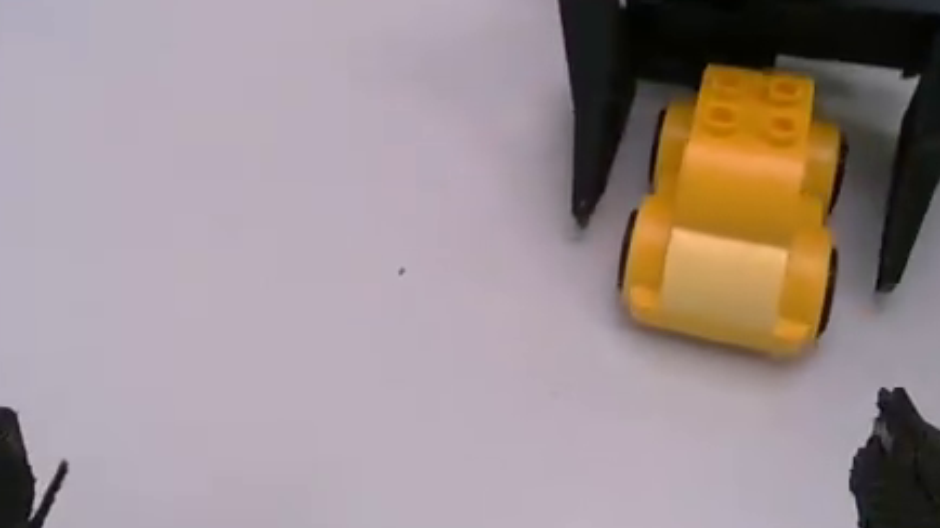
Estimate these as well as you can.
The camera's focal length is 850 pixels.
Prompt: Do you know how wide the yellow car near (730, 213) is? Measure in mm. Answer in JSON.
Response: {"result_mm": 53}

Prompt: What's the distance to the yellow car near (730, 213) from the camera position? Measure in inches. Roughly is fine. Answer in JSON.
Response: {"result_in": 9}

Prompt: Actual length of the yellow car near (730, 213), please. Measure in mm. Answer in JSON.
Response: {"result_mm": 83}

